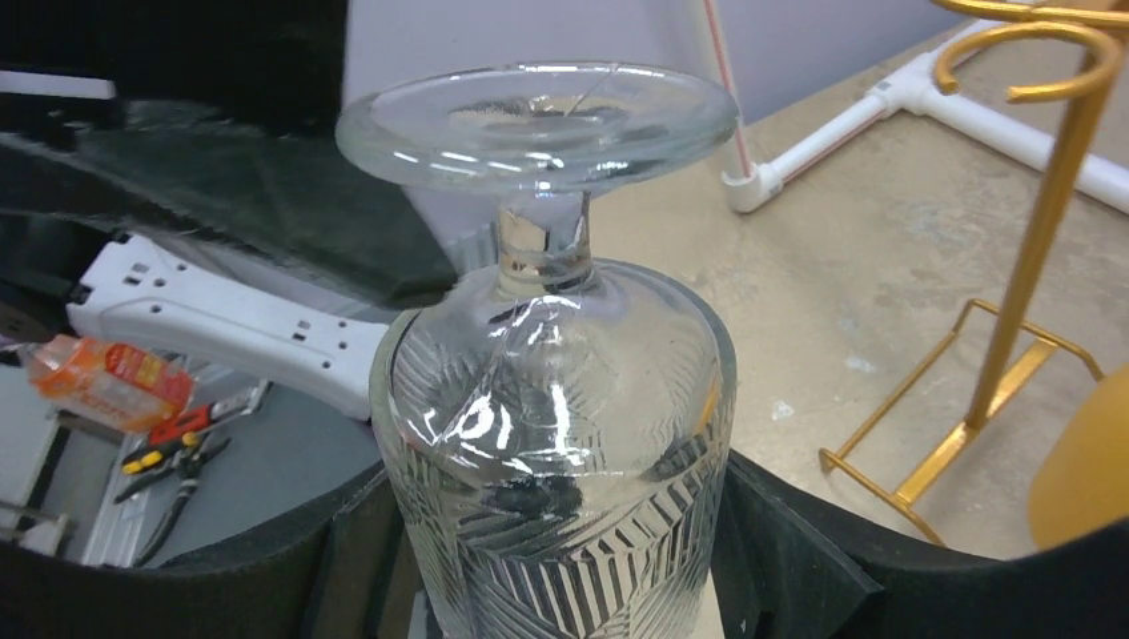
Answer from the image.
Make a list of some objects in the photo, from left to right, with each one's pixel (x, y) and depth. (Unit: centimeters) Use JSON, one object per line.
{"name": "black pliers", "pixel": [188, 463], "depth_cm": 69.0}
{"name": "red tool", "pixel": [188, 430], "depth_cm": 72.0}
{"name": "white PVC pipe frame", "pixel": [748, 184], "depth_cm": 54.0}

